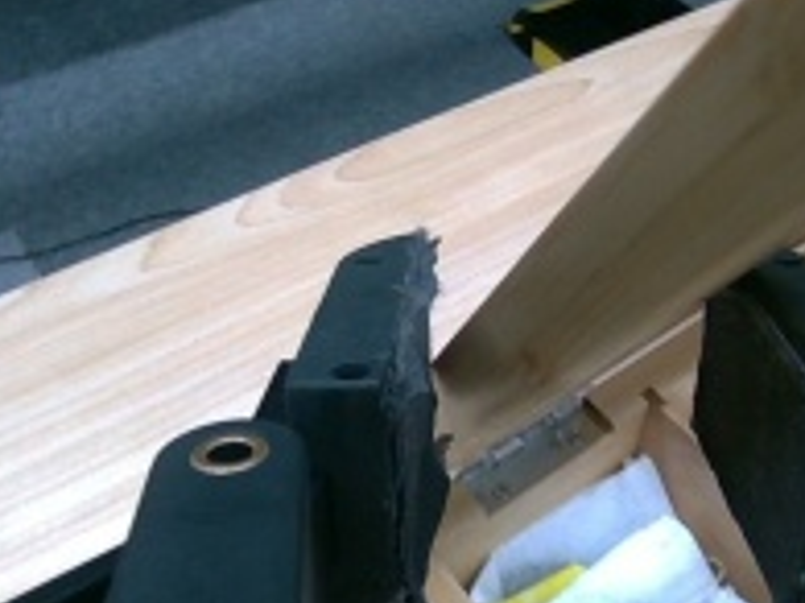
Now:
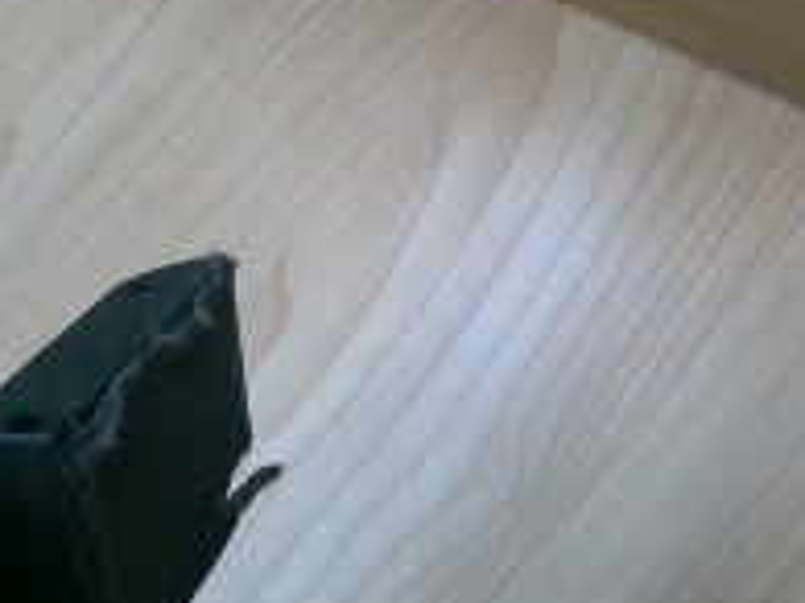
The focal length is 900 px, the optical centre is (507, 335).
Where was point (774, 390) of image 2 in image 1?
out of view
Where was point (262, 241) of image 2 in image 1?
out of view
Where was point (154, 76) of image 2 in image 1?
out of view
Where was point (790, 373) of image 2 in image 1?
out of view
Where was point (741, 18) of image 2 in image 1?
out of view
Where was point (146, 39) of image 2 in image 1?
out of view
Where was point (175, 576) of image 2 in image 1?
on the gripper
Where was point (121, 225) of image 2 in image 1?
out of view
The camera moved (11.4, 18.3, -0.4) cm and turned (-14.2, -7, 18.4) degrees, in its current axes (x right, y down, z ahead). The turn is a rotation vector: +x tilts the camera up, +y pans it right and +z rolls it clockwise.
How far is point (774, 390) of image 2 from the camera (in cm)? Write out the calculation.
In image 1: out of view, so can't triangulate
Depth by eye ~ 15.7 cm
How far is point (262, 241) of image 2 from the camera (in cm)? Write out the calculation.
In image 1: out of view, so can't triangulate
Depth by eye ~ 19.7 cm
